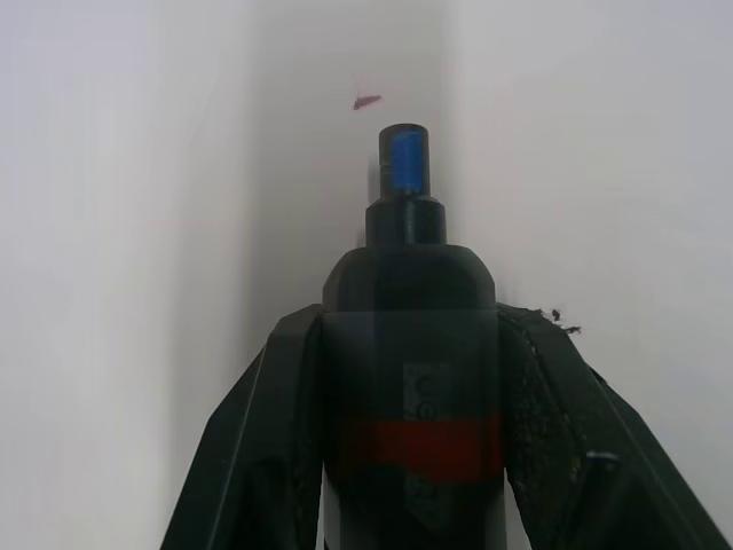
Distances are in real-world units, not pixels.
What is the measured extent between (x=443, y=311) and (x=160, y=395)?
0.07 metres

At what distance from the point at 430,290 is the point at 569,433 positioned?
3.3 centimetres

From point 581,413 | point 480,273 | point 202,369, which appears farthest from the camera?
point 202,369

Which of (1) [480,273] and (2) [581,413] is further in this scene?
(1) [480,273]

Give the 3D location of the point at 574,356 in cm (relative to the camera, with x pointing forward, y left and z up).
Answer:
(7.1, -3.3, -1.3)

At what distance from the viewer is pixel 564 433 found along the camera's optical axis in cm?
6.2

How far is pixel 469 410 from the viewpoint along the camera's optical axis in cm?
7.6

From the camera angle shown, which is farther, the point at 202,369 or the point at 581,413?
the point at 202,369

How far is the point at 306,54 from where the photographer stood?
0.12 metres

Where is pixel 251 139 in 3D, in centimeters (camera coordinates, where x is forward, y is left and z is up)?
(11.5, 2.9, 3.5)

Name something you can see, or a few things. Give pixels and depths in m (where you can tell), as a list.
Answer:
- red band (419, 445)
- small blue-tipped nose (402, 162): 0.092 m

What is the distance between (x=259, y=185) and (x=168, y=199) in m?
0.02

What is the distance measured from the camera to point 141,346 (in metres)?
0.11

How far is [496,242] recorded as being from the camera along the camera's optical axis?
0.10 metres

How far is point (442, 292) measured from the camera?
0.270 feet

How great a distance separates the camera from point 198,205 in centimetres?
11.4

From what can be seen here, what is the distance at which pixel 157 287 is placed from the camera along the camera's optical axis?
0.11 m

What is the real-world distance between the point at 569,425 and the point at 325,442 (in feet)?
0.14
